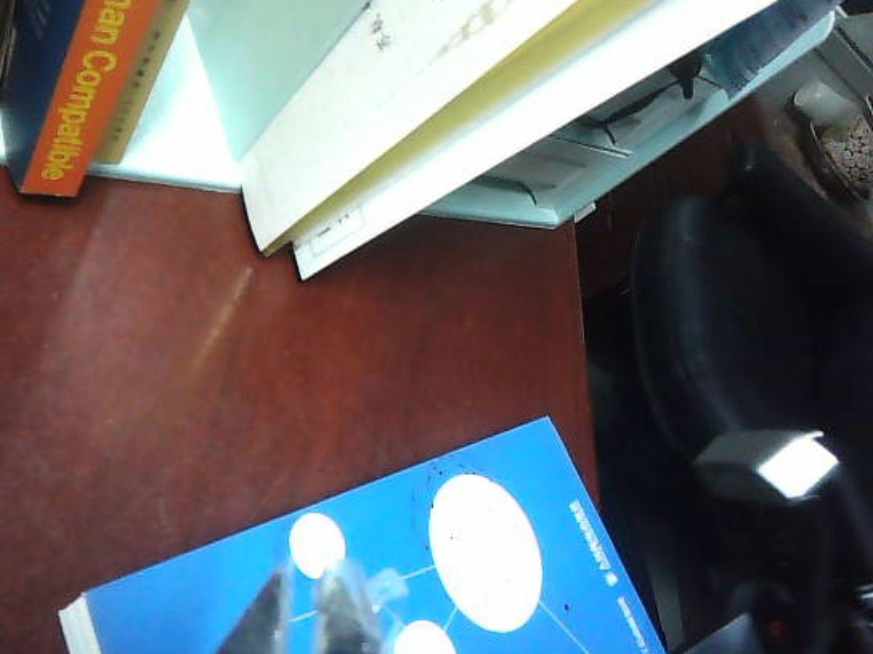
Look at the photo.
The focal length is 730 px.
With a reach of 50 centimeters from the fingertips, would the gripper be able to touch the bookshelf at pixel (178, 148) without moving the arm? Reply YES or NO.
YES.
After a forward step of 10 centimeters, would the gripper's fingertips sit beyond the blue book at pixel (499, 590)? Reply YES or NO.
NO.
To get to the blue book at pixel (499, 590) in this view, which way must the bookshelf at pixel (178, 148) slide, left or right?
right
